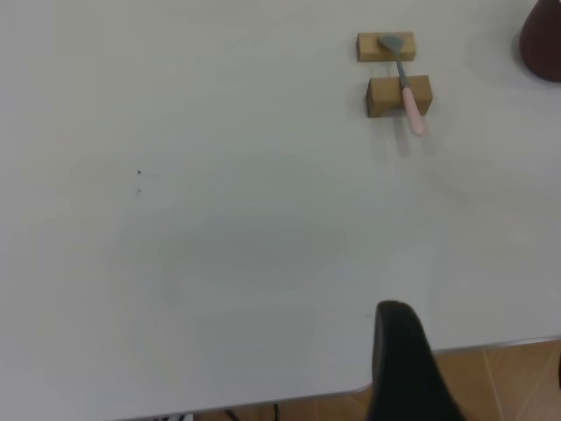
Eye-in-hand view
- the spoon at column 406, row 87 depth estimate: 54.3 centimetres
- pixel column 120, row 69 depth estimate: 59.6 centimetres
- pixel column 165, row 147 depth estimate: 55.2 centimetres
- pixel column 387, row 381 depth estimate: 9.0 centimetres
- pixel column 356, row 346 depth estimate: 46.6 centimetres
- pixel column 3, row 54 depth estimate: 60.3 centimetres
